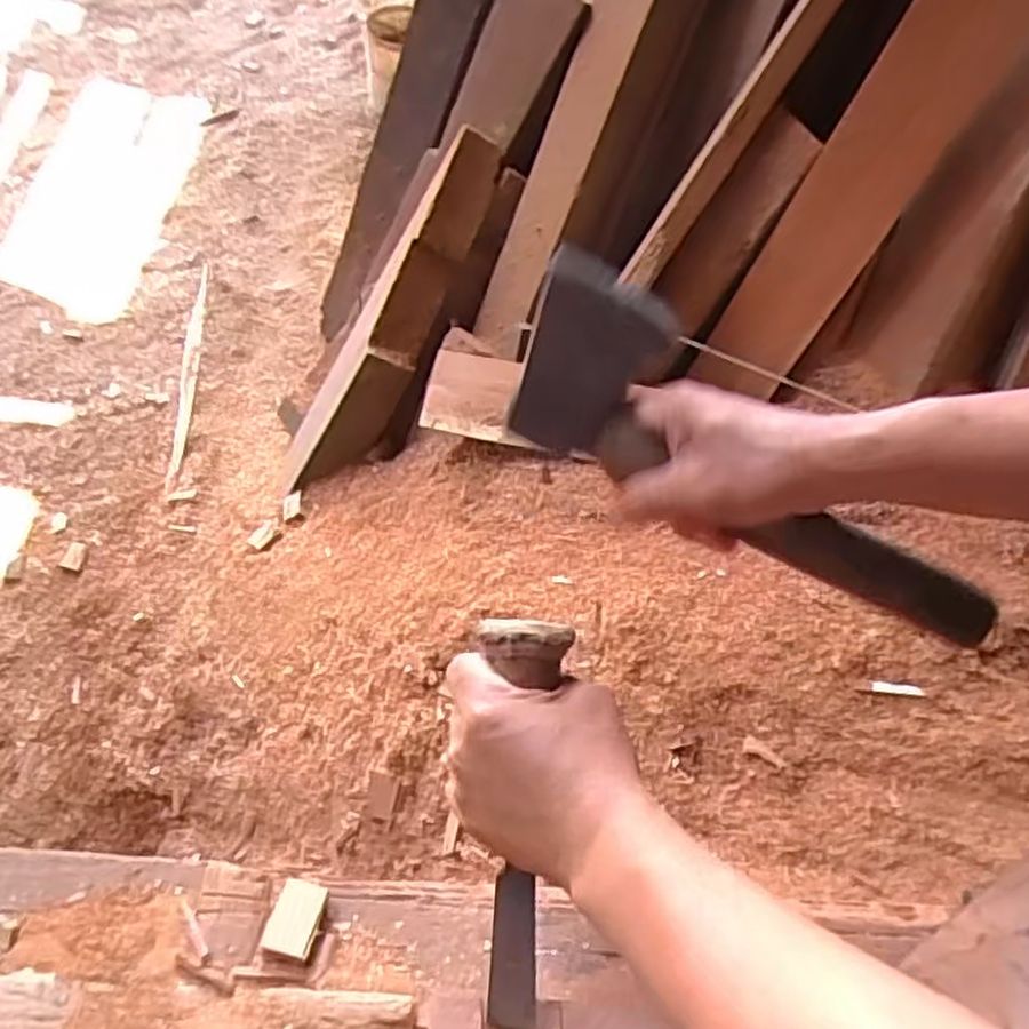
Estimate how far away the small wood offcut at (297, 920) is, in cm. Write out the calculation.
Opposite edges: (307, 880), (281, 958)
Actual size: about 5.0 cm
Apparent size = sqrt((307 - 281)^2 + (958 - 880)^2) = 82 px
Focal length: about 830 px
Distance = focal length * actual size / apparent size = 830 * 5.0 / 82 = 50.6 cm
